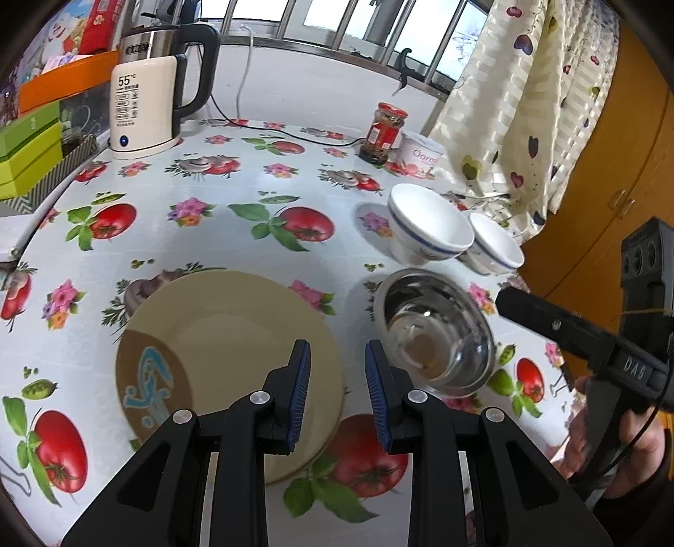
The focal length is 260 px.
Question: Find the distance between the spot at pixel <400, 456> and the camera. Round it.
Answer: It's about 0.16 metres away.

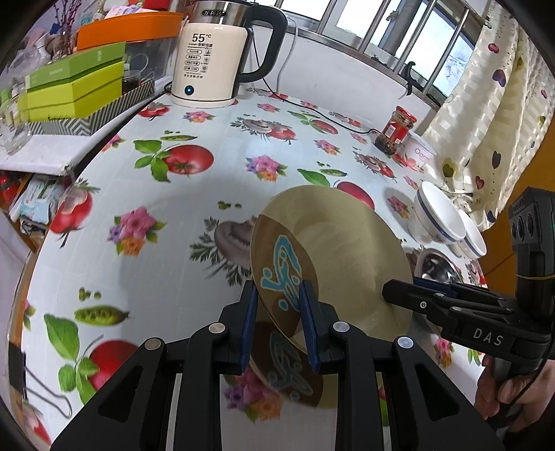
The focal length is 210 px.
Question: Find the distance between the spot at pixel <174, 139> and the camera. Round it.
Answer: It's about 0.26 metres away.

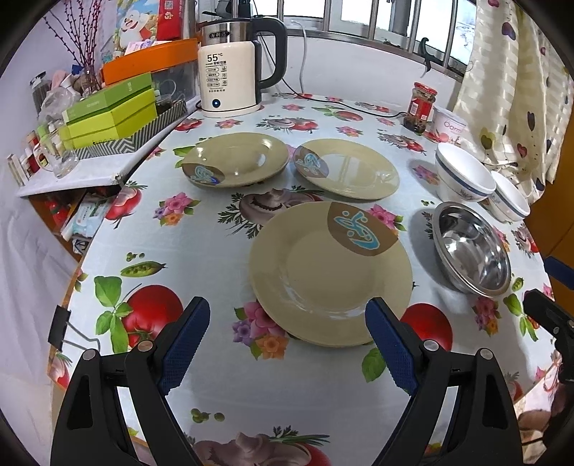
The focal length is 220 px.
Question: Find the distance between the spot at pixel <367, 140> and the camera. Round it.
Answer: It's about 0.37 metres away.

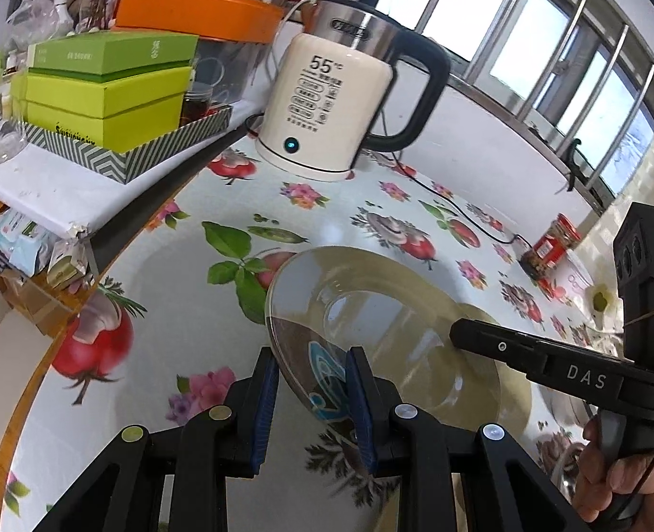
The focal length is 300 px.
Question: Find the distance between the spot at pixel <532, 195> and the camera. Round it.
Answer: It's about 0.58 metres away.

